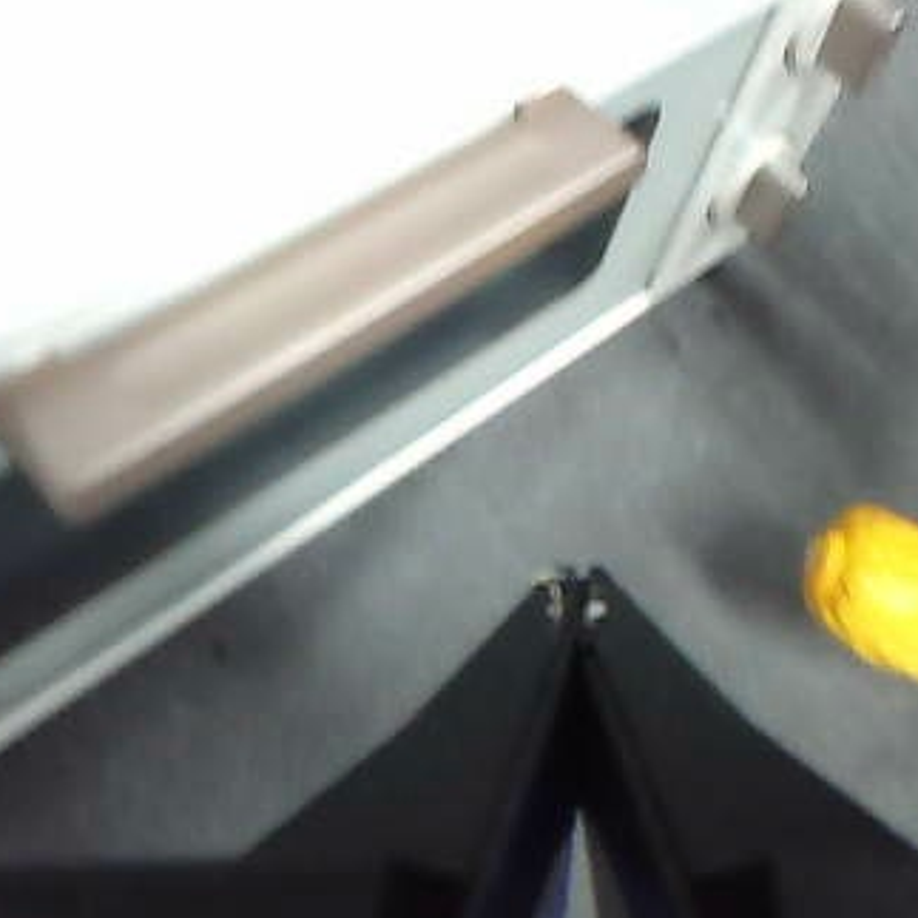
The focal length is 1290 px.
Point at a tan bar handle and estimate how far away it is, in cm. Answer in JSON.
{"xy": [95, 422], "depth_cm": 21.8}
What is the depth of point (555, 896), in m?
0.106
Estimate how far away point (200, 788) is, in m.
0.372
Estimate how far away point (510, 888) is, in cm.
8.6
